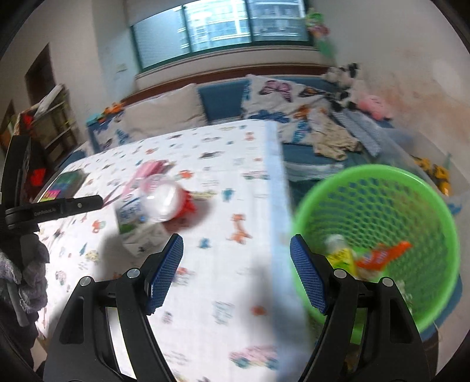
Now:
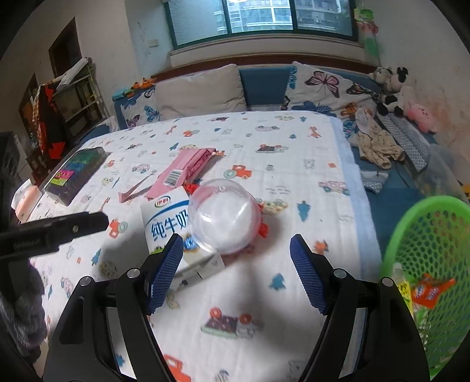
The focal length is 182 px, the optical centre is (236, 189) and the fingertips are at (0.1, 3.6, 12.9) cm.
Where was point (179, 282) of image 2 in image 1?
[137, 249]
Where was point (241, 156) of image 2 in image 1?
[187, 163]
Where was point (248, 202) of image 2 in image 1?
[173, 187]
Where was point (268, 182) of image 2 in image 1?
[204, 179]
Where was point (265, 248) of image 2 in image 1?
[197, 222]
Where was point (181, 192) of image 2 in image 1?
[139, 190]
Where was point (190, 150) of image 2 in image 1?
[149, 163]
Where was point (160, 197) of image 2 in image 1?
[126, 196]
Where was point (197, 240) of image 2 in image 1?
[146, 216]
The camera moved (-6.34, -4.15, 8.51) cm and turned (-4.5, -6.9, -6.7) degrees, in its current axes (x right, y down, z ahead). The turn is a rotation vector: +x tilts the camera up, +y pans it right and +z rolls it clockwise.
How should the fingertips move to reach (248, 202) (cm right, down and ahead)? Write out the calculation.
In image 1: (173, 187)
Lens distortion: too large to triangulate
Depth by eye: about 15.7 cm
Right of the camera = (x - centre x) * depth / focal length = (248 - 236) * 15.7 / 182 = 1.0 cm
Down from the camera = (y - centre y) * depth / focal length = (202 - 189) * 15.7 / 182 = 1.1 cm
Offset = (right, down, depth) - fingertips = (1.0, 1.1, 15.7) - (0.1, 3.6, 12.9) = (0.9, -2.5, 2.8) cm
Would closing now pinch that exact spot? no
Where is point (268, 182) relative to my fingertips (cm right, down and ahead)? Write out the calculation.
In image 1: (204, 179)
Lens distortion: small
Without the rotation = (204, 179) rotated by (4.5, 6.9, 6.7) degrees = (228, 162)
Parallax in x = 228 - 268 = -40 px
Pixels from centre = 228 - 236 = -8 px
Depth = (focal length * move right - pixels from centre * move ahead) / parallax = (182 * (-6.34) - (-8) * 8.51) / (-40) = (-1153.88 - (-68.08)) / (-40) = -1085.8 / (-40) = 27.1 cm
Right of the camera: about 4.8 cm
Down from the camera: about -1.2 cm
Offset = (right, down, depth) - fingertips = (4.8, -1.2, 27.1) - (0.1, 3.6, 12.9) = (4.7, -4.8, 14.2) cm
Would closing now pinch that exact spot? no
